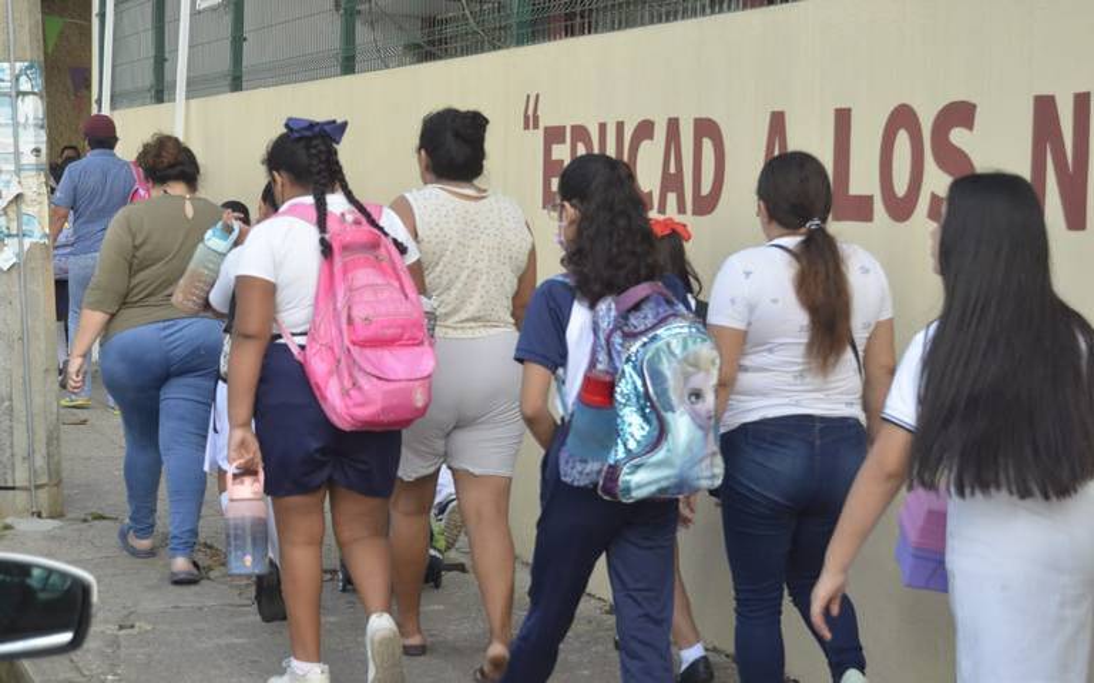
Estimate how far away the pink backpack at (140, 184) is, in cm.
1078.1
